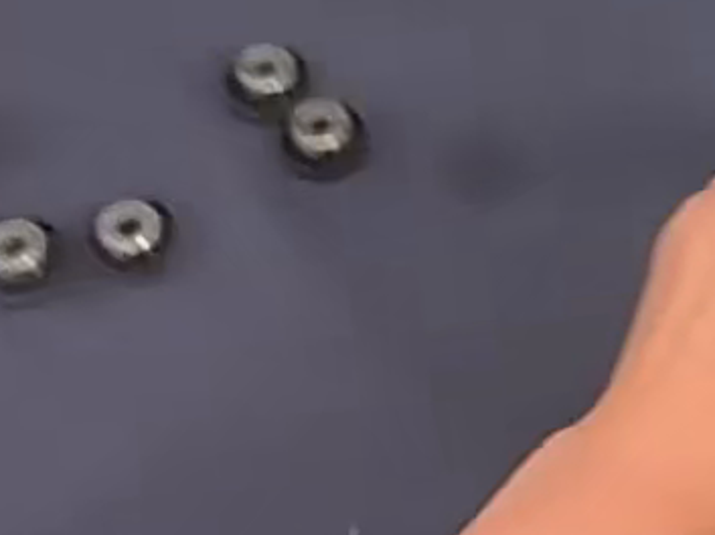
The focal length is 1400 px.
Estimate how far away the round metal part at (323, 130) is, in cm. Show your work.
Edge pixels: (281, 135), (366, 135)
Actual size ~ 3.1 cm
Apparent size = 366 - 281 = 85 px
Distance = focal length * actual size / apparent size = 1400 * 3.1 / 85 = 51.1 cm
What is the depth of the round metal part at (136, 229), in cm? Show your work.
Edge pixels: (91, 233), (172, 233)
Actual size ~ 2.8 cm
Apparent size = 172 - 91 = 81 px
Distance = focal length * actual size / apparent size = 1400 * 2.8 / 81 = 48.4 cm
